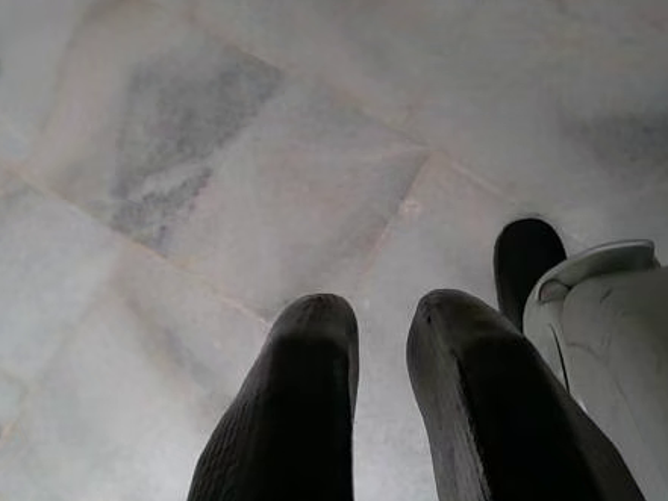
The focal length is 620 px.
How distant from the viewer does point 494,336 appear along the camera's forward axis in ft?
0.243

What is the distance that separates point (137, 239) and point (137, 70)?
0.199m

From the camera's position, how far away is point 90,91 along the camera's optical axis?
29.30 inches

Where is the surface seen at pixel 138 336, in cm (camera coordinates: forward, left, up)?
(73.2, 23.2, -10.3)

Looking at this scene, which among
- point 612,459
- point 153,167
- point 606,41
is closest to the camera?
point 612,459

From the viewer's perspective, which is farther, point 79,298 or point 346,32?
point 79,298

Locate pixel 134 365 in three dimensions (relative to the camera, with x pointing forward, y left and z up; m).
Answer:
(0.735, 0.239, -0.138)

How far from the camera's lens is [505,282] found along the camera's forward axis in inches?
24.13

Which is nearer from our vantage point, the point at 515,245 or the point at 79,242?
the point at 515,245

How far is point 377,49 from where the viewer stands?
2.182ft

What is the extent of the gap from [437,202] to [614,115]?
0.639 ft

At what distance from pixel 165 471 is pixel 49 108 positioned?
1.521 feet

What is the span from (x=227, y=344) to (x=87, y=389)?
196mm

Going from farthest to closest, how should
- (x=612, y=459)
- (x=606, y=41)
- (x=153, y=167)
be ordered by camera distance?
(x=153, y=167)
(x=606, y=41)
(x=612, y=459)

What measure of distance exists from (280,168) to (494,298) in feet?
0.889

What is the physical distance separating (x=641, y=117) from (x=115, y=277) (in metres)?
0.604

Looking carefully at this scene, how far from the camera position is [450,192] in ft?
2.128

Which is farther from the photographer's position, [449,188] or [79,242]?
[79,242]

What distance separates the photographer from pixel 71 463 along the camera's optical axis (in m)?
0.757

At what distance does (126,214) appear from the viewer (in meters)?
0.734

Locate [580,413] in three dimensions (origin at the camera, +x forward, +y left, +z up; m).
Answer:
(0.070, -0.028, -0.019)

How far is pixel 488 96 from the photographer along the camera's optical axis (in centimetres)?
64.1

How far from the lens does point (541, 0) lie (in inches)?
24.83
